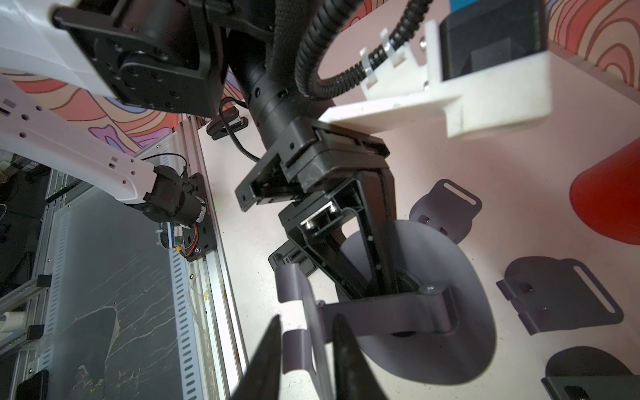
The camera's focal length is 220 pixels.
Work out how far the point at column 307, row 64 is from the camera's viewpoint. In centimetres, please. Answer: 9.8 cm
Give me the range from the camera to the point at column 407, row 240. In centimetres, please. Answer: 12.2 cm
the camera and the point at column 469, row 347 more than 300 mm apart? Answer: No
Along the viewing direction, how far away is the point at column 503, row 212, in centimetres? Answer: 34.2 cm
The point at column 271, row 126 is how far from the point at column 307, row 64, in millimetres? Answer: 53 mm
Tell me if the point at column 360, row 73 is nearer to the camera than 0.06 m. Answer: No
